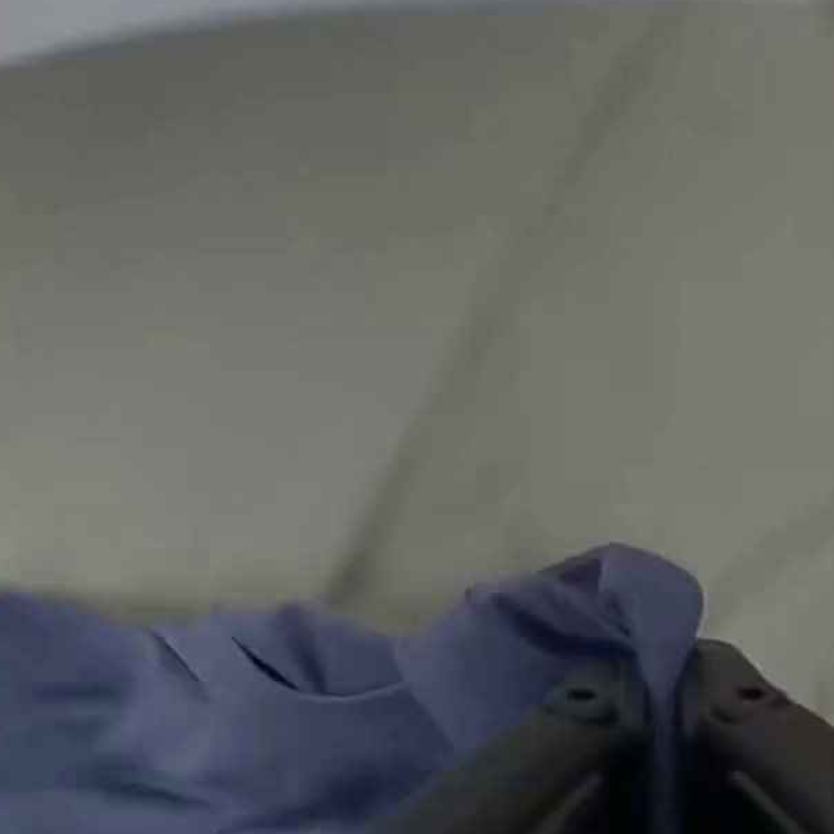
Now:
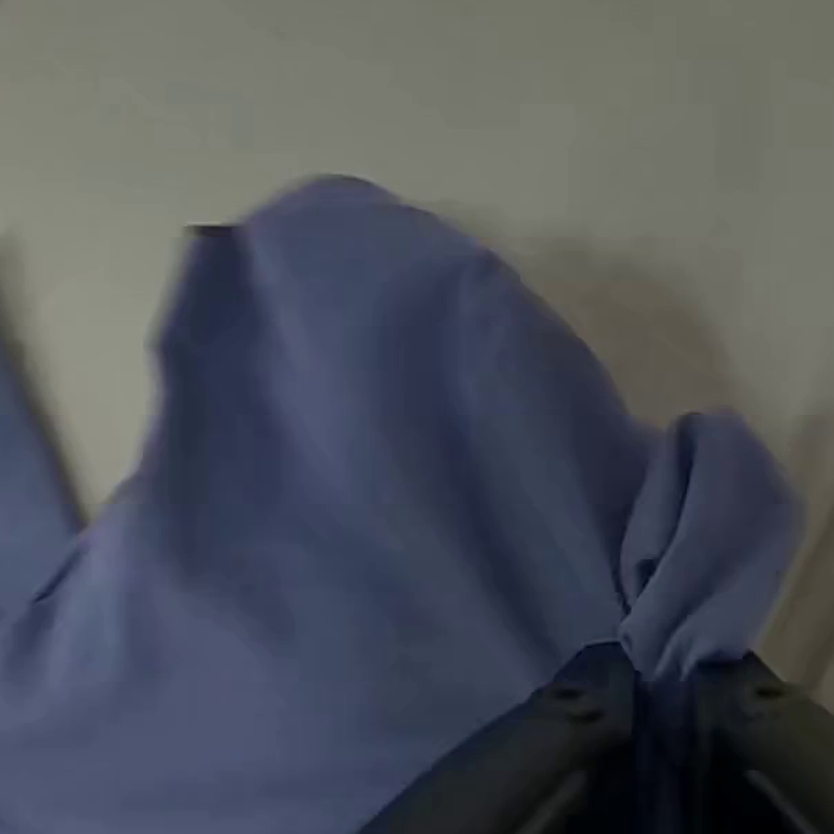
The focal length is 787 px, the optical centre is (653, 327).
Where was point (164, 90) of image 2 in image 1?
[22, 428]
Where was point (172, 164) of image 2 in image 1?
[36, 471]
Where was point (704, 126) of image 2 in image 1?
[264, 435]
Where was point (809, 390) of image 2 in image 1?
[294, 544]
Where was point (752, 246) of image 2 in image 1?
[278, 488]
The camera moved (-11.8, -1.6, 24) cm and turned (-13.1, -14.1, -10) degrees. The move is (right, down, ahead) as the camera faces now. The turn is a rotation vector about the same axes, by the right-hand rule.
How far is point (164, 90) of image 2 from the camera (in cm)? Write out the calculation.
In image 1: (22, 428)
Lens distortion: too large to triangulate
Depth by eye ≈ 22.3 cm
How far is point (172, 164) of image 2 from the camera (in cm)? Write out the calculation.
In image 1: (36, 471)
Lens distortion: too large to triangulate
Depth by eye ≈ 20.0 cm
